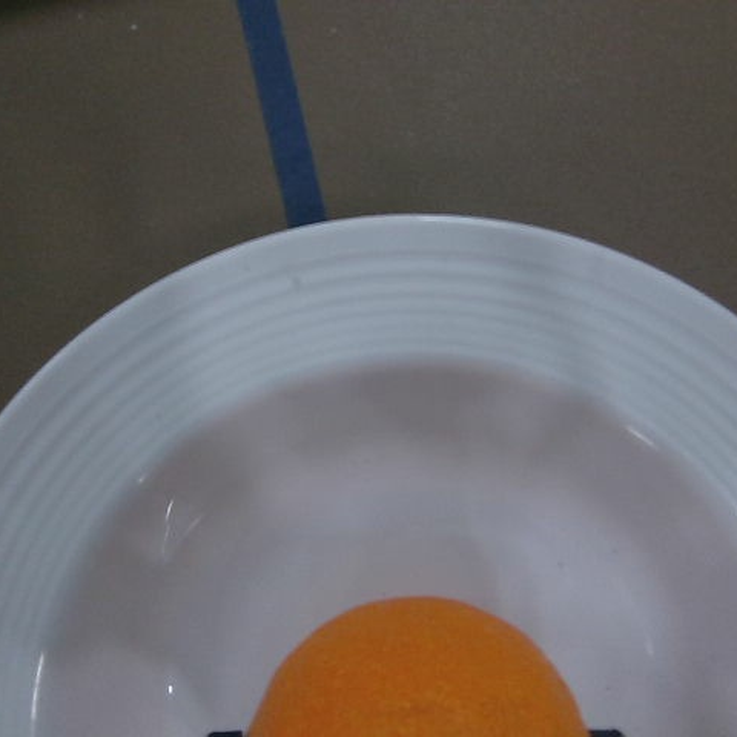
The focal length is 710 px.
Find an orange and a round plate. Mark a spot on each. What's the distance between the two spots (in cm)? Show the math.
Orange: at (419, 667), depth ≈ 13.2 cm
Round plate: at (495, 415), depth ≈ 15.6 cm
Difference across the image ≈ 4.9 cm
Depth difference = 15.6 - 13.2 = 2.4 cm
Distance = sqrt(difference across the image^2 + depth difference^2) = sqrt(4.9^2 + 2.4^2) = 5.5 cm
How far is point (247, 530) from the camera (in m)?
0.167
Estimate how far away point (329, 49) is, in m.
0.181
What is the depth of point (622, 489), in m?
0.156
